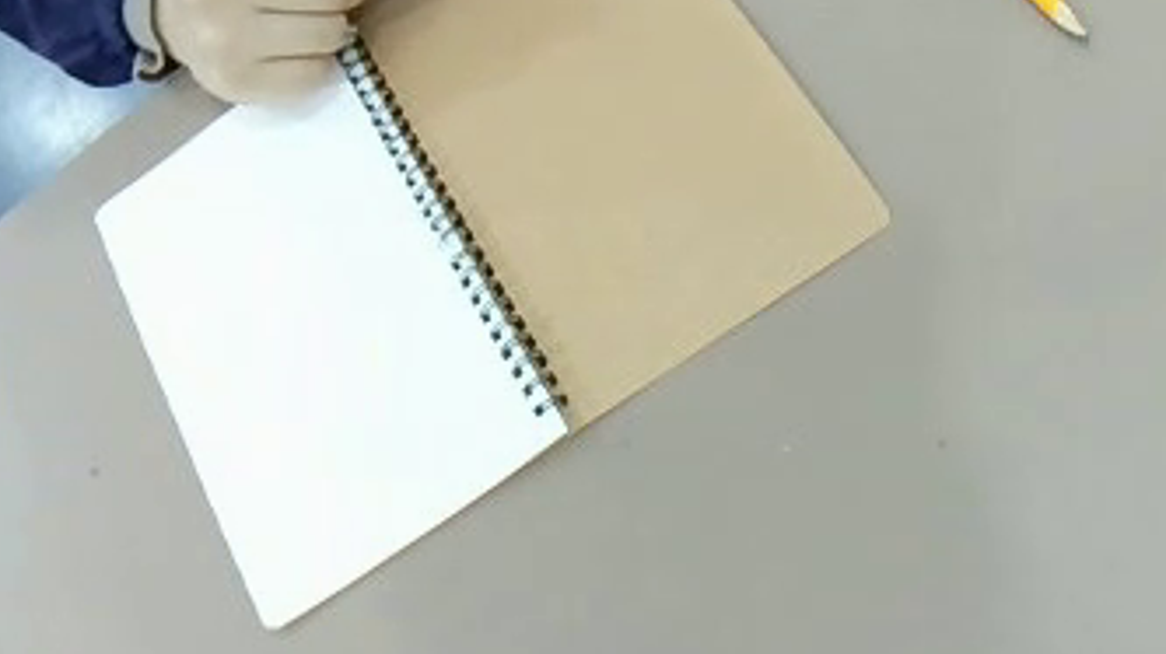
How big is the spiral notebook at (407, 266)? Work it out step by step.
Physical span ≈ 27.5 cm
Edge pixels: (177, 421), (753, 35)
Span in the image = √((753 - 177)² + (421 - 35)²) = 693 px
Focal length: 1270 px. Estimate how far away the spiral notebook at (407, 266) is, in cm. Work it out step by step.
Distance = focal length × physical span / span in the image = 1270 × 27.5 / 693 = 50.4 cm
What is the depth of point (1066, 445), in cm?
40.8
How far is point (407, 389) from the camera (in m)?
0.462
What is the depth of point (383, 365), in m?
0.467
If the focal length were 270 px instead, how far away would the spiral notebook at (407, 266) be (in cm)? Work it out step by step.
Distance = focal length × physical span / span in the image = 270 × 27.5 / 693 = 10.7 cm
